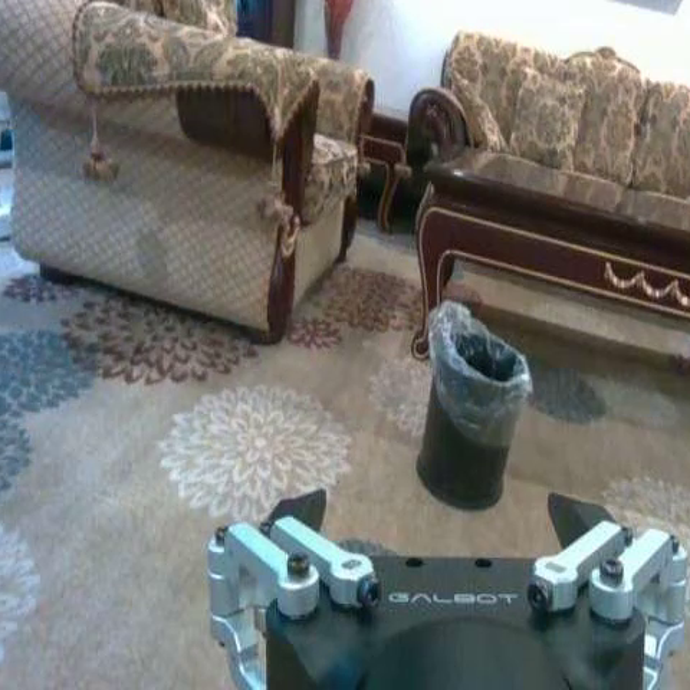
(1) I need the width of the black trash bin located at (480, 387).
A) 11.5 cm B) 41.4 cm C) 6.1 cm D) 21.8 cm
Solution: D
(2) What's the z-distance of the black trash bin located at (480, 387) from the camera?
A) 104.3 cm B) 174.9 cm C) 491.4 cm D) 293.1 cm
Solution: A
